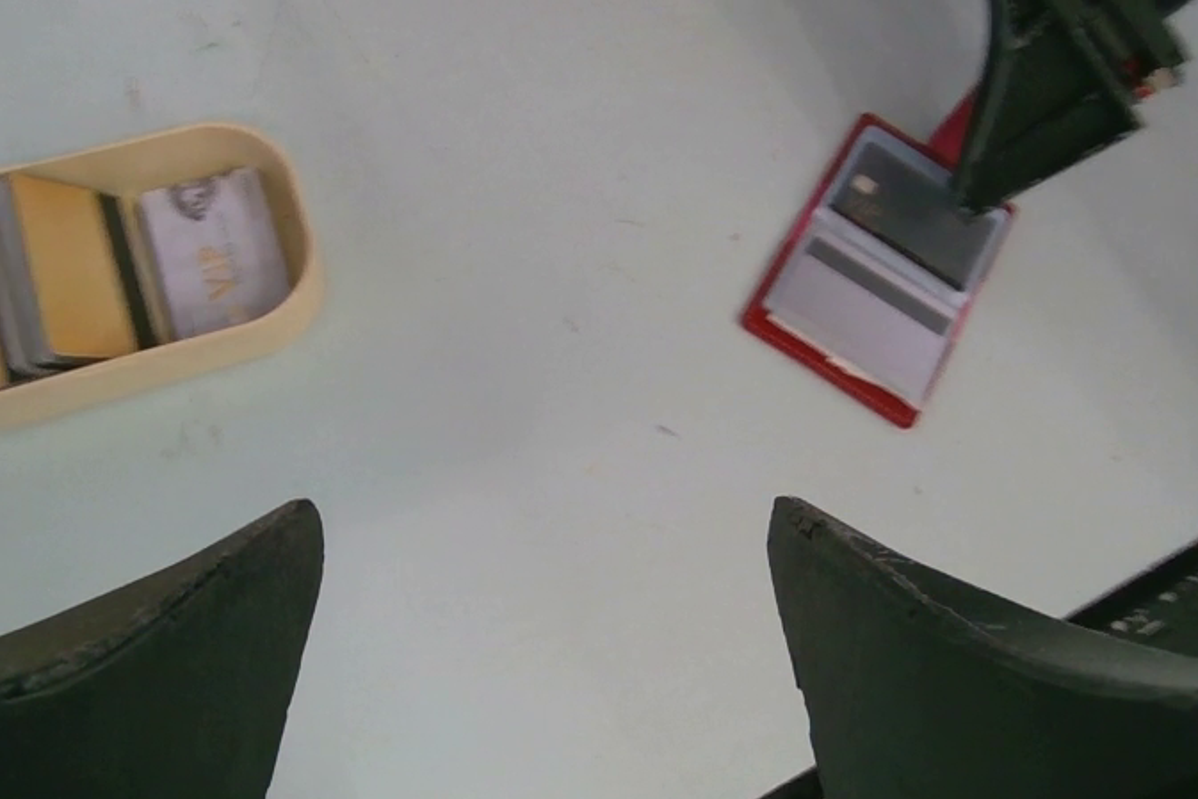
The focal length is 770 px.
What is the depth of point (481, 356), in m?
0.374
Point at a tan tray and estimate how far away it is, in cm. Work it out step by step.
Location: (168, 157)
Opposite edges: (43, 161), (99, 400)
Apparent span = sqrt((99 - 43)^2 + (400 - 161)^2) = 245 px
Actual span ≈ 10.8 cm
Distance from the camera = focal length * actual span / apparent span = 770 * 10.8 / 245 = 33.9 cm
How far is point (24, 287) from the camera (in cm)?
30.9
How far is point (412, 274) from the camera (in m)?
0.379
